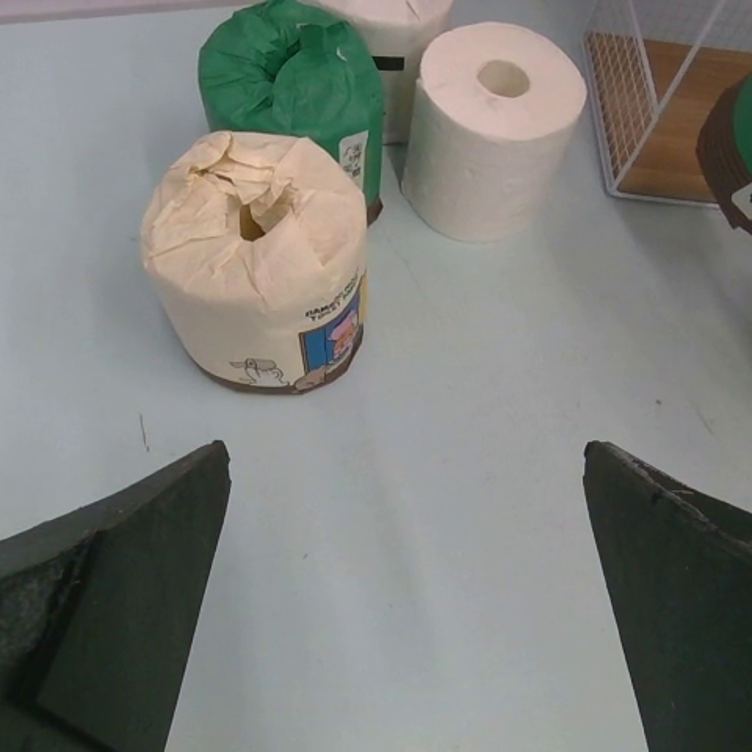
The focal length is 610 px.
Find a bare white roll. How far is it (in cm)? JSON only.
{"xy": [502, 94], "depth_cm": 41.3}
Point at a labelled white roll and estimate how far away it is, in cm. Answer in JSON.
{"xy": [397, 30], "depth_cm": 39.8}
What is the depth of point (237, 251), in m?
0.29
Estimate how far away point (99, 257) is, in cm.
41.4
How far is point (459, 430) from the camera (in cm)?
39.3
